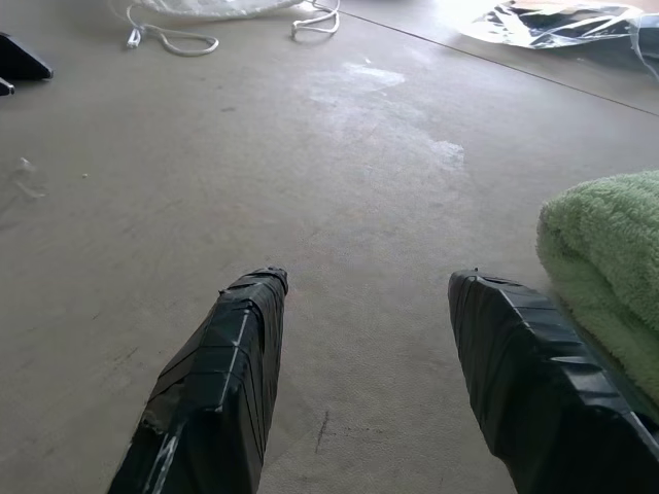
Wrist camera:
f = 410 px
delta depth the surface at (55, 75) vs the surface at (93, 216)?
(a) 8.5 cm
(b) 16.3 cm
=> (a)
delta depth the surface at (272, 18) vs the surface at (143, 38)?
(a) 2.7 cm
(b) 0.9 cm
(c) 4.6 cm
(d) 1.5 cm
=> (c)
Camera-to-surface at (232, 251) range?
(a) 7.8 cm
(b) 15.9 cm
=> (b)
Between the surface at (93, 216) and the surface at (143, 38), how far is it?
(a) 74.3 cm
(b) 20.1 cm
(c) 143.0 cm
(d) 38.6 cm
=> (b)
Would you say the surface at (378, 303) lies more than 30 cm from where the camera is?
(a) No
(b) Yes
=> (a)
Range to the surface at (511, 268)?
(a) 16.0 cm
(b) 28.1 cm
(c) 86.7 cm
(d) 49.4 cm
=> (a)
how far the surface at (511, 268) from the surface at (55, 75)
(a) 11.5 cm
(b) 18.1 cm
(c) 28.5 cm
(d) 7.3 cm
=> (c)
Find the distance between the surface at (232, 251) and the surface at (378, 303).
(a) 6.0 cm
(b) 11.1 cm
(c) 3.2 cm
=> (a)
